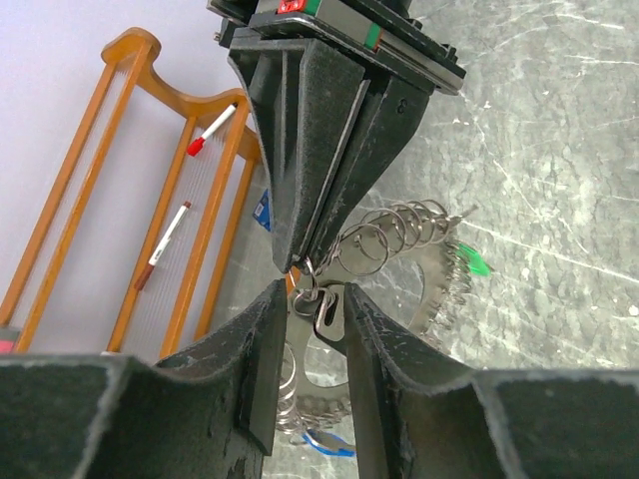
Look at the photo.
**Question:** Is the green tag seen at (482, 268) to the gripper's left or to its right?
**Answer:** right

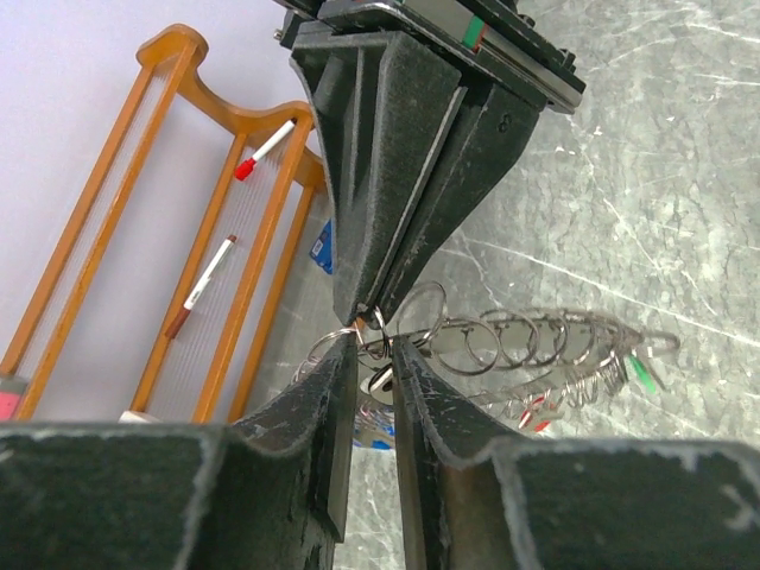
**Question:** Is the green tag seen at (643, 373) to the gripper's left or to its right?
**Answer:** right

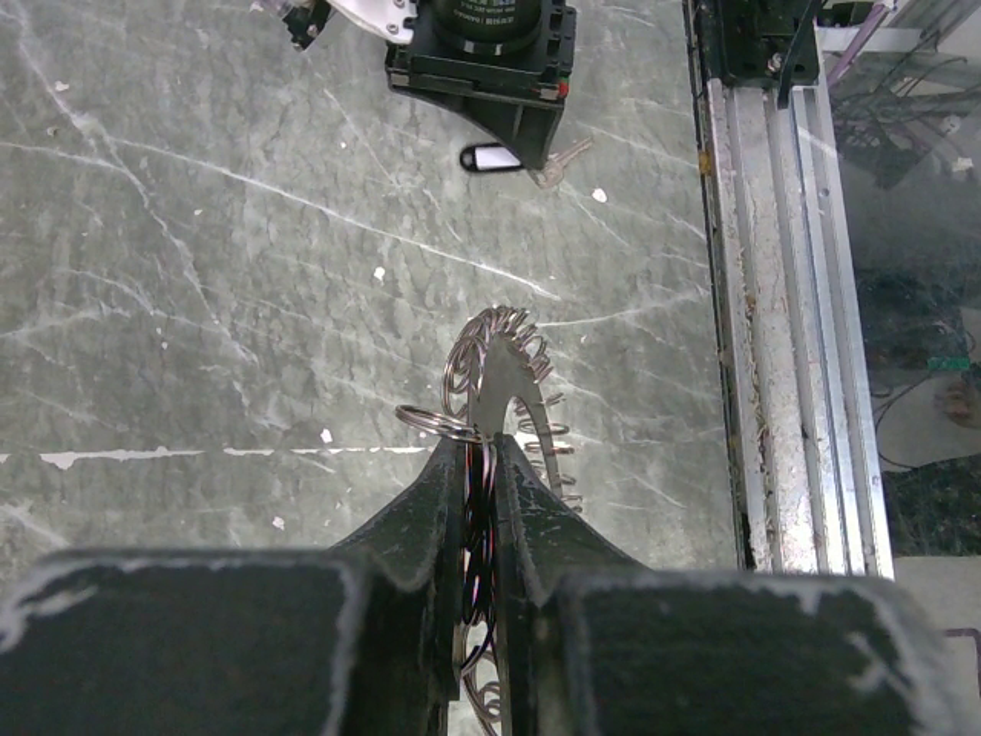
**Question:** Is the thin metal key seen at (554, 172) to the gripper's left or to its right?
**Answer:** right

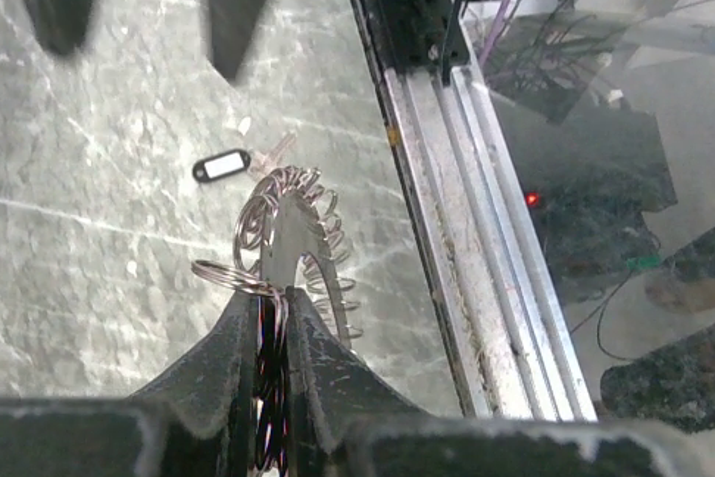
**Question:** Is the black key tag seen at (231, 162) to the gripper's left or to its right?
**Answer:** left

